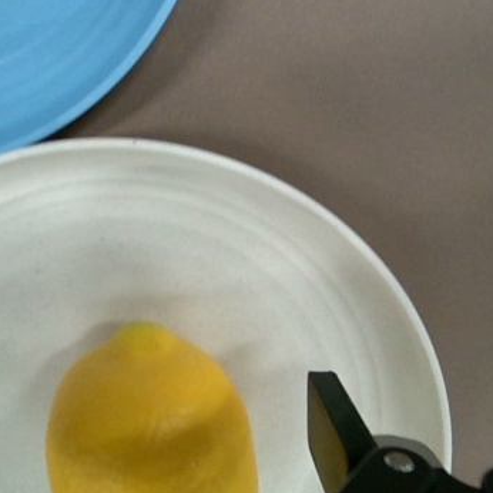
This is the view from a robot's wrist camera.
If the beige plate at column 107, row 221 stays perfectly still, does the gripper have to move to the right to line up with it?
a) Yes
b) No

b)

From the beige plate at column 107, row 221 to the lemon at column 150, row 429: what is the 3D move in camera-relative left/right, up/down and forward/back?
a) 1.6cm right, 5.8cm up, 3.1cm back
b) 1.6cm right, 5.8cm down, 3.1cm back

b)

